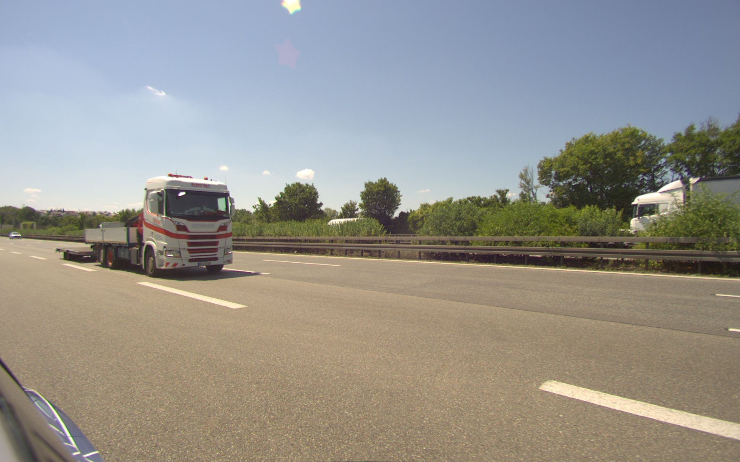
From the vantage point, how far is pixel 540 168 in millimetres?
37684

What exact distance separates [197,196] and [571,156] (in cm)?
3251

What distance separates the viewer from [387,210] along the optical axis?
50980 millimetres

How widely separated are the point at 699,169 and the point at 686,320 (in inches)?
1271

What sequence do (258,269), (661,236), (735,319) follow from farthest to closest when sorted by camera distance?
(258,269), (661,236), (735,319)

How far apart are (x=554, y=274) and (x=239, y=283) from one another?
32.6 feet

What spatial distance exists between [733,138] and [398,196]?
31956 mm

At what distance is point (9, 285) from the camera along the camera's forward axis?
12163 millimetres

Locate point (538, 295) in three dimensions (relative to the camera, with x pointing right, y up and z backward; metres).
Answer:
(3.86, -1.43, -8.52)

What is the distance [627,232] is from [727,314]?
28.8 ft

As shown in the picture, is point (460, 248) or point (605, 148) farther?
point (605, 148)

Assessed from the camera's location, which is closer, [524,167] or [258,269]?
[258,269]

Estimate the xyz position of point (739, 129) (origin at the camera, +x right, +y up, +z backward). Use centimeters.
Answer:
(2702, 698, -2766)

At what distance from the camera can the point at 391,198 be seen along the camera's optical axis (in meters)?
48.7

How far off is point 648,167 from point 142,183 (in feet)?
121

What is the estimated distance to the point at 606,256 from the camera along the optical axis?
13.4 meters

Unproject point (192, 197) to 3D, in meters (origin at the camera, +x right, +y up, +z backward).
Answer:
(-6.90, 1.25, -15.40)

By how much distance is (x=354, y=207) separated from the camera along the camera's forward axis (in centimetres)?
5630

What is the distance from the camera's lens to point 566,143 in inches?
1414

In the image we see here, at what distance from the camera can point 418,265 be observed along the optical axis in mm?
16625

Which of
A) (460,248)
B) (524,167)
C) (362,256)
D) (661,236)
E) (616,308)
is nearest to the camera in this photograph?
(616,308)

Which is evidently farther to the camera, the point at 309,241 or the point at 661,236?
the point at 309,241

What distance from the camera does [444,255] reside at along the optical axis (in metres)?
18.4
